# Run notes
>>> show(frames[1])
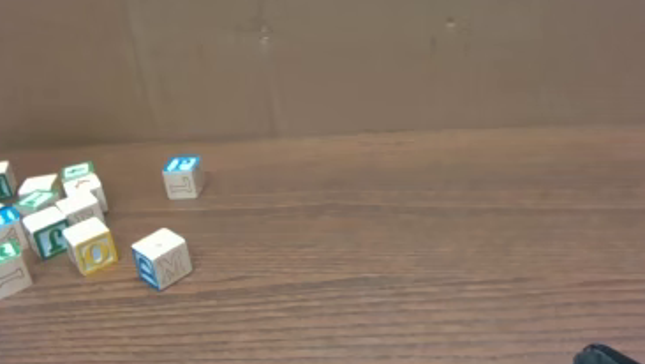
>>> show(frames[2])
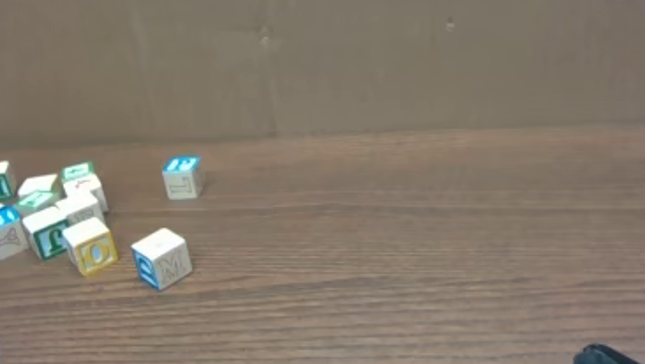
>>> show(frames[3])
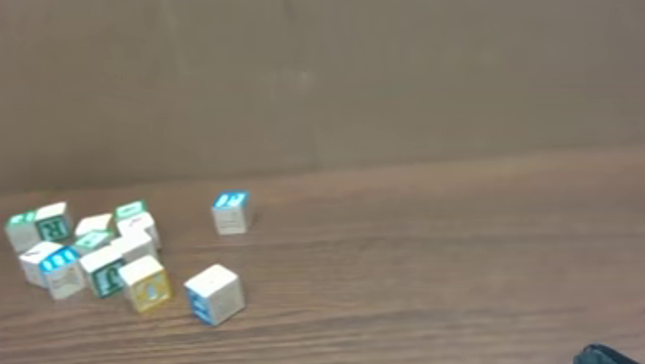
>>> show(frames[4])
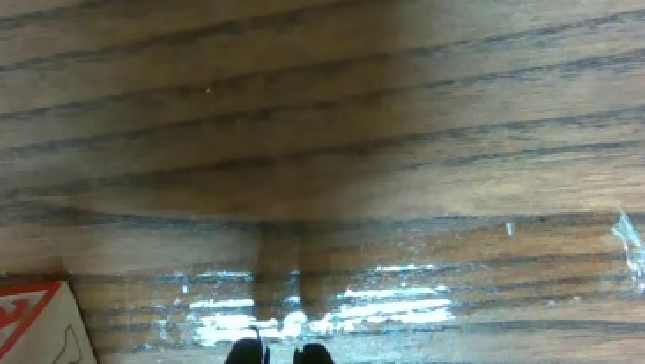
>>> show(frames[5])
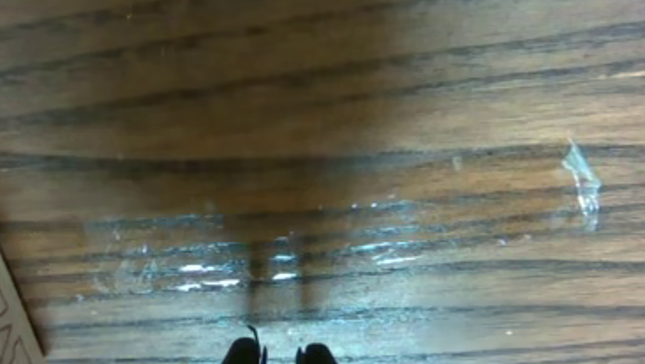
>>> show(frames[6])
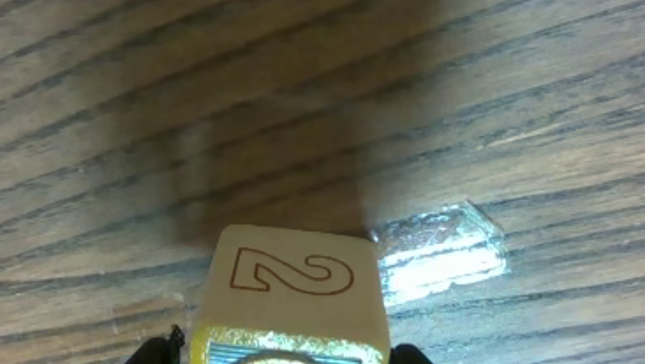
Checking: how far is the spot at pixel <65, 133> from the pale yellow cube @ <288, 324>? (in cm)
5.4 cm.
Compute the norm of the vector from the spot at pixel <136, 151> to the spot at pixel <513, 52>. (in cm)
6.9 cm.
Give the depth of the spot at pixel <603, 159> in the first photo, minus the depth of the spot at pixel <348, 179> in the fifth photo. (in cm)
43.1 cm.
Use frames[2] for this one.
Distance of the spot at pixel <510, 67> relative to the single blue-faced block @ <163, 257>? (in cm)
38.9 cm.
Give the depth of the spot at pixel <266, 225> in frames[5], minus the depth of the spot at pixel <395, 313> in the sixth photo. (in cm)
-2.1 cm.
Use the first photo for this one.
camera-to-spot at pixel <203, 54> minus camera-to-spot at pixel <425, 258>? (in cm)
20.1 cm.
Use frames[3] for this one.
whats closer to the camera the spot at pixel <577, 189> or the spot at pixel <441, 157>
The spot at pixel <577, 189>.
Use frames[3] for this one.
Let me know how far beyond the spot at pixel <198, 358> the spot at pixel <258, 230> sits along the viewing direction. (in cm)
15.2 cm.
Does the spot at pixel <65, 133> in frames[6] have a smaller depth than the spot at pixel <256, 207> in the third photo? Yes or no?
Yes.
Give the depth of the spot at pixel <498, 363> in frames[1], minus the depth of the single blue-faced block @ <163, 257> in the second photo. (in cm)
-8.1 cm.
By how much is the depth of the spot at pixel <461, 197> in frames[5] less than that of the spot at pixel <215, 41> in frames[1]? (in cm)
51.5 cm.
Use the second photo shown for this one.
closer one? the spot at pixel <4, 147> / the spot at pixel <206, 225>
The spot at pixel <206, 225>.
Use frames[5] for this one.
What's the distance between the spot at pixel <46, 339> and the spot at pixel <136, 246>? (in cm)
2.8 cm.
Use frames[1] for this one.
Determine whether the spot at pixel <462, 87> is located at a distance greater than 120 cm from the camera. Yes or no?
No.
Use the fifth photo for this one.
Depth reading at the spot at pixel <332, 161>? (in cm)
9.5 cm.
